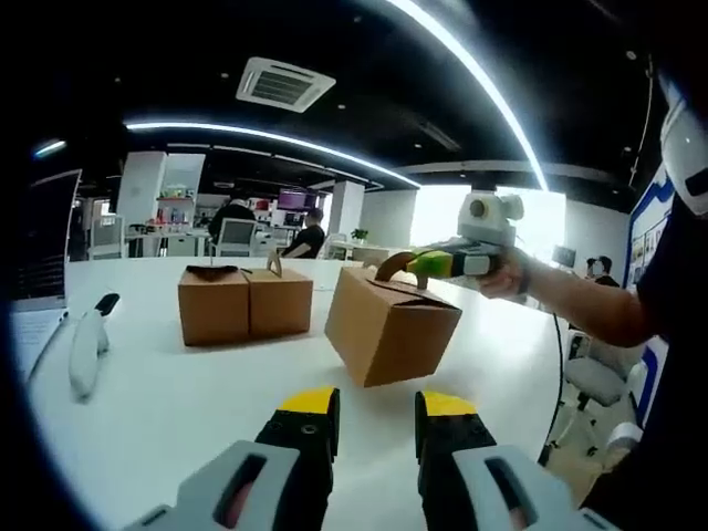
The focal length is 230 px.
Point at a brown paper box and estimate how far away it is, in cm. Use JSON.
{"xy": [389, 331], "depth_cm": 18.1}
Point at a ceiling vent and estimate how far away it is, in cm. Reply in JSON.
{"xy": [295, 93], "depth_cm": 178.8}
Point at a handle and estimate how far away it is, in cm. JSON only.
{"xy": [273, 259], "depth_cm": 33.7}
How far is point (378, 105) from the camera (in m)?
2.332
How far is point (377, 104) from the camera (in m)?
2.310
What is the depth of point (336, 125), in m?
2.929
